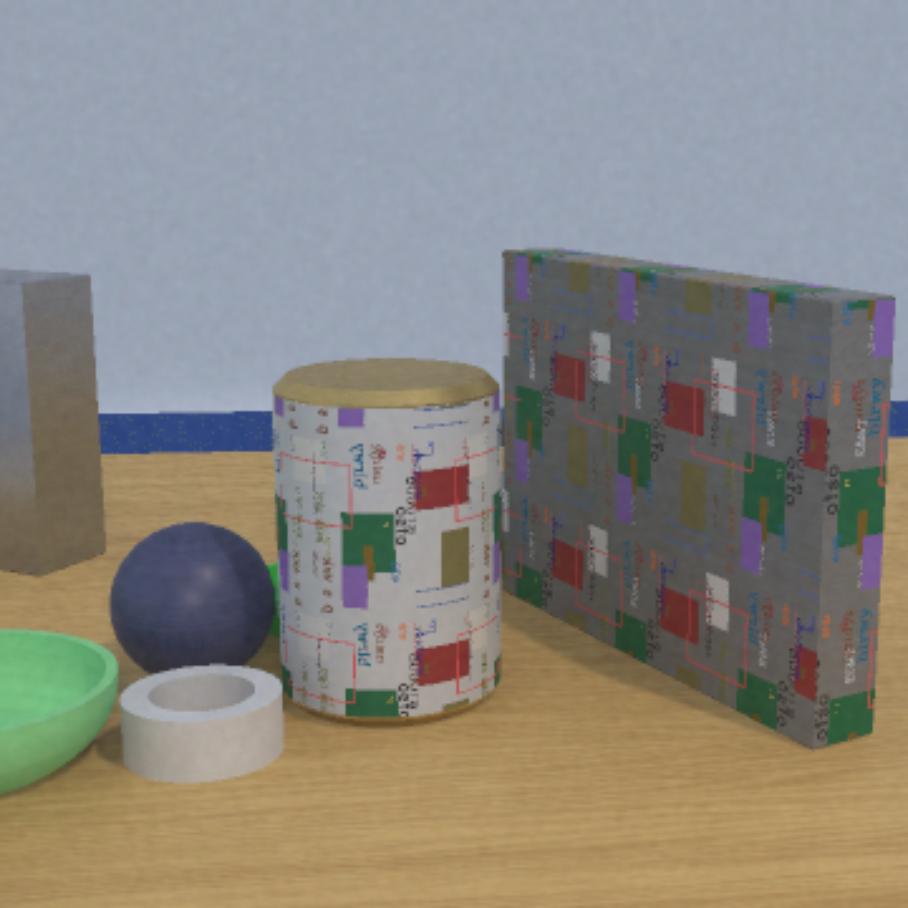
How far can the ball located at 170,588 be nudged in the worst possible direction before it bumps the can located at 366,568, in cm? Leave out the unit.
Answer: 0.5
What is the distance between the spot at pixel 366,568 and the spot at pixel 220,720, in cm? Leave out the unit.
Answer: 6.4
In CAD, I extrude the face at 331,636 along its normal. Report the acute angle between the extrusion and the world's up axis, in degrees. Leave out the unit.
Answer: 90
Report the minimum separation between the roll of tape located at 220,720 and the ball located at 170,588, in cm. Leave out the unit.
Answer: 1.3
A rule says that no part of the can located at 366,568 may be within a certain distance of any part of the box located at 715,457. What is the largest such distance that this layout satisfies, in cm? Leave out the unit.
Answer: 5.2
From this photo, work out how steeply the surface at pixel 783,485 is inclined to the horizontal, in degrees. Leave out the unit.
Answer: 90
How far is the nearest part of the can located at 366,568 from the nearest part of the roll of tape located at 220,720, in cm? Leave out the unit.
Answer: 1.2
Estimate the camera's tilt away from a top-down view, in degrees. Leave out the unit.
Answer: 78
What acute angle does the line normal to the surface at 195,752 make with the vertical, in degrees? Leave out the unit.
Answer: 90
